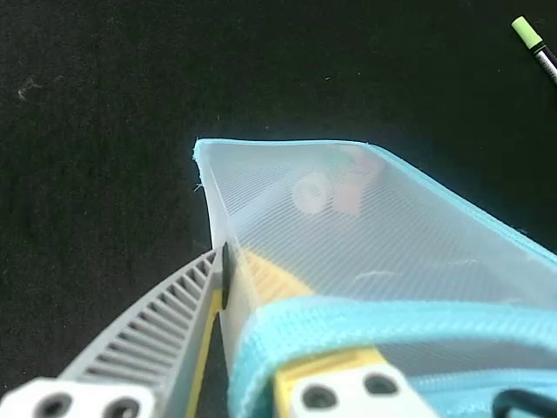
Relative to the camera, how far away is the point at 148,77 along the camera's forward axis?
1.080 feet

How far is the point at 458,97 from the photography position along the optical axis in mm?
320

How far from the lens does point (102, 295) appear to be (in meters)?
0.289

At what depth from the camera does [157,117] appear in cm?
32.1

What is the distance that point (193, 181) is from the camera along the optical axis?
0.309 meters

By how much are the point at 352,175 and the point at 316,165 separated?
0.086 feet

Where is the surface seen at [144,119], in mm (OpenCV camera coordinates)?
(-100, -68, 321)

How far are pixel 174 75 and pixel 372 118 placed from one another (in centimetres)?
16.6

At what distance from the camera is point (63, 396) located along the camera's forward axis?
7.0cm

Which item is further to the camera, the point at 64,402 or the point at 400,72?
the point at 400,72

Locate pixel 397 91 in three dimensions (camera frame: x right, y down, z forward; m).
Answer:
(0.104, -0.091, 0.322)

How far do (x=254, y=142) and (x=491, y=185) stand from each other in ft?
0.600

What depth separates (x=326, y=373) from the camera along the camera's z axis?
7.9 cm

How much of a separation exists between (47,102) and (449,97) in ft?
1.071

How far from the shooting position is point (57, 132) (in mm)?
319

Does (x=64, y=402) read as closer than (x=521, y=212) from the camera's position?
Yes
